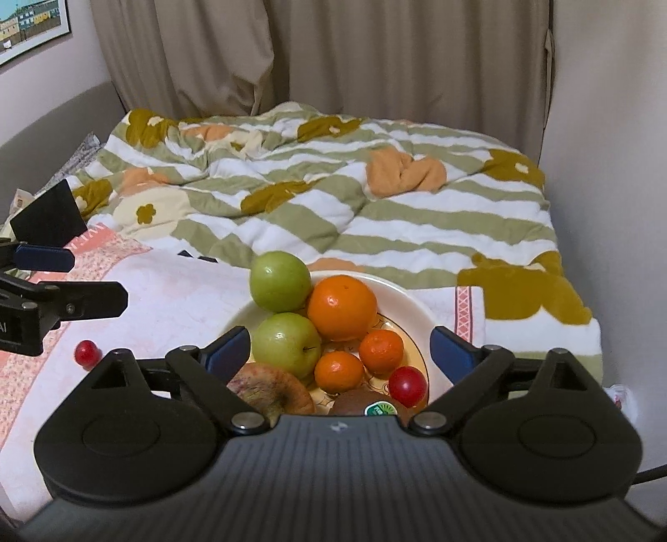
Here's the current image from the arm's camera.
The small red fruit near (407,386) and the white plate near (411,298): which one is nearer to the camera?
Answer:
The small red fruit.
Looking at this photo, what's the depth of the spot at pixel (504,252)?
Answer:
58 centimeters.
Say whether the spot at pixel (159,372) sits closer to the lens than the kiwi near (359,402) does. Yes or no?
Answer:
Yes.
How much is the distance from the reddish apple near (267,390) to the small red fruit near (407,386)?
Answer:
10 centimeters.
